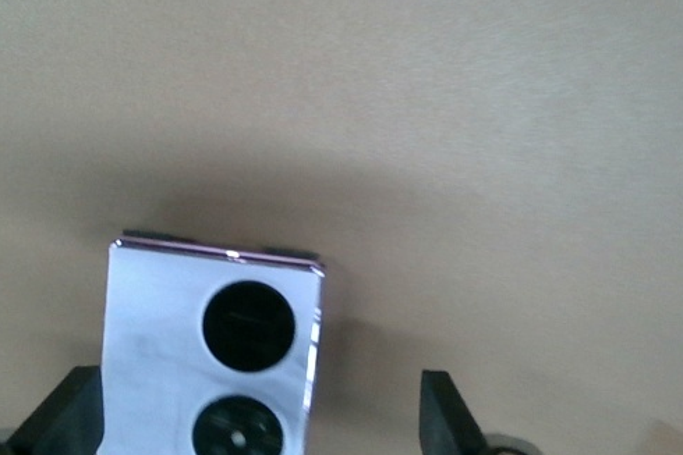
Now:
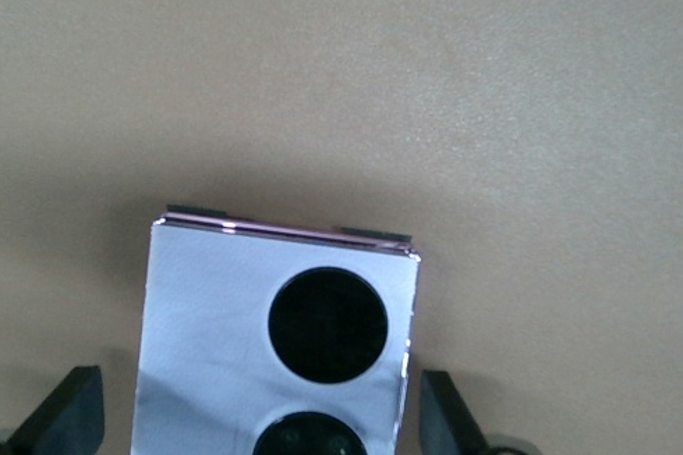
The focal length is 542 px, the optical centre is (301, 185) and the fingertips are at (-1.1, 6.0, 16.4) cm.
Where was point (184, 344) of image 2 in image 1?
[136, 341]
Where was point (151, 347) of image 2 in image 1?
[110, 343]
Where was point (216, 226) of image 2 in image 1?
[160, 247]
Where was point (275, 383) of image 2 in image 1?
[208, 372]
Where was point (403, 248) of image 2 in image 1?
[310, 264]
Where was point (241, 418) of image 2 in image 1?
[183, 400]
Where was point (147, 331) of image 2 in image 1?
[107, 331]
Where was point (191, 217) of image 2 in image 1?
[140, 240]
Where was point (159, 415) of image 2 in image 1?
[118, 398]
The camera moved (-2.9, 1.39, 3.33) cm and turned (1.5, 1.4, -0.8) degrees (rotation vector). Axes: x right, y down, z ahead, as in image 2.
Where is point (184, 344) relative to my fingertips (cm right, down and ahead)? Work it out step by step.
Match in image 1: (136, 341)
Lens distortion: small
Without the rotation = (136, 341) rotated by (-1.5, -1.4, 0.8) degrees = (118, 355)
Shift in x = 118 - 184 = -66 px
Pixels from centre = 118 - 301 = -183 px
Depth = (focal length * move right - pixels from centre * move ahead) / shift = (542 * (-2.9) - (-183) * 3.33) / (-66) = (-1571.8 - (-609.39)) / (-66) = -962.41 / (-66) = 14.6 cm
Right of the camera = (x - centre x) * depth / focal length = (184 - 301) * 14.6 / 542 = -3.2 cm
Down from the camera = (y - centre y) * depth / focal length = (344 - 185) * 14.6 / 542 = 4.3 cm
From the fingertips = (right, down, depth) - fingertips = (-3.2, 4.3, 14.6) - (-1.1, 6.0, 16.4) = (-2.1, -1.7, -1.8) cm
If I closed now, would that point be between the fingertips? no
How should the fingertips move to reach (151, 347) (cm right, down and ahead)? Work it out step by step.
Match in image 1: (110, 343)
Lens distortion: small
Without the rotation = (110, 343) rotated by (-1.5, -1.4, 0.8) degrees = (91, 357)
Shift in x = 91 - 151 = -60 px
Pixels from centre = 91 - 301 = -210 px
Depth = (focal length * move right - pixels from centre * move ahead) / shift = (542 * (-2.9) - (-210) * 3.33) / (-60) = (-1571.8 - (-699.3)) / (-60) = -872.5 / (-60) = 14.5 cm
Right of the camera = (x - centre x) * depth / focal length = (151 - 301) * 14.5 / 542 = -4.0 cm
Down from the camera = (y - centre y) * depth / focal length = (347 - 185) * 14.5 / 542 = 4.3 cm
From the fingertips = (right, down, depth) - fingertips = (-4.0, 4.3, 14.5) - (-1.1, 6.0, 16.4) = (-2.9, -1.7, -1.9) cm
If I closed now, would that point be between the fingertips? no
